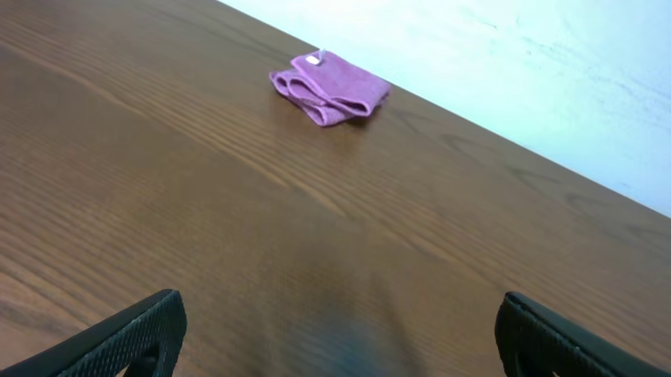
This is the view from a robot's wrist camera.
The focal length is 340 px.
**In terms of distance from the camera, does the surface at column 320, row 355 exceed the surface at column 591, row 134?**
No

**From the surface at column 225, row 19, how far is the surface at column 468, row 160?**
They're about 44.8 cm apart.

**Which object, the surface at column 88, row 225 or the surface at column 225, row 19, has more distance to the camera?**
The surface at column 225, row 19 is further away.

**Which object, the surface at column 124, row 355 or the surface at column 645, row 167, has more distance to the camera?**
I'd go with the surface at column 645, row 167.

